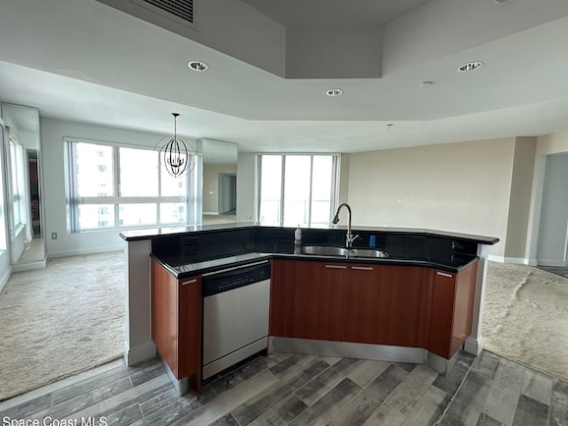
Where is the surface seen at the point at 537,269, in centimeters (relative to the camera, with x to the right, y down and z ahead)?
(481, 107, 517)

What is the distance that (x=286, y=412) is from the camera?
1.68 metres

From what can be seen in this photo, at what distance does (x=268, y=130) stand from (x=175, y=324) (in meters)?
4.24

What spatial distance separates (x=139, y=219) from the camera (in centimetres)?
584

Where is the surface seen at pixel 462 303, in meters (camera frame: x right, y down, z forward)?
(1.44, 0.74, 2.18)

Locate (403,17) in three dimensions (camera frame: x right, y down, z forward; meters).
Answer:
(0.78, -1.29, 1.70)

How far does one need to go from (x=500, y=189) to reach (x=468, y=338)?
4.46 meters

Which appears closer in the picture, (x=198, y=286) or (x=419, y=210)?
(x=198, y=286)

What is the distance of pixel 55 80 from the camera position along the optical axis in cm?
279

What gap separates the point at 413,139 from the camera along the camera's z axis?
585 cm

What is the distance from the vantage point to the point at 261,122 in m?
4.54

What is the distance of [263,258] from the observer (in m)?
2.08

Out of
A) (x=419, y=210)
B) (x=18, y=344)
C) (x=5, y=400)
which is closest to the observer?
(x=5, y=400)

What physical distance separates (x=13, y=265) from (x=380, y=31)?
5.63m

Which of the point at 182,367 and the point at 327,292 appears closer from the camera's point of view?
the point at 182,367

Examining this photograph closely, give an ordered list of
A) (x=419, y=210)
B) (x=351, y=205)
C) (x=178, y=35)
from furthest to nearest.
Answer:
(x=351, y=205), (x=419, y=210), (x=178, y=35)

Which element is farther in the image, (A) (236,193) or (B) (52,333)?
(A) (236,193)

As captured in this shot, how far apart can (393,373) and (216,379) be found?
4.53 ft

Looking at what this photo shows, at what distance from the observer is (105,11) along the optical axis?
1181mm

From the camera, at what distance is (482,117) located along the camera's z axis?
3991 mm

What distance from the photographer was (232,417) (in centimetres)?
161

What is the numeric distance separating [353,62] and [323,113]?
958mm

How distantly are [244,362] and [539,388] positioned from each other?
224 centimetres
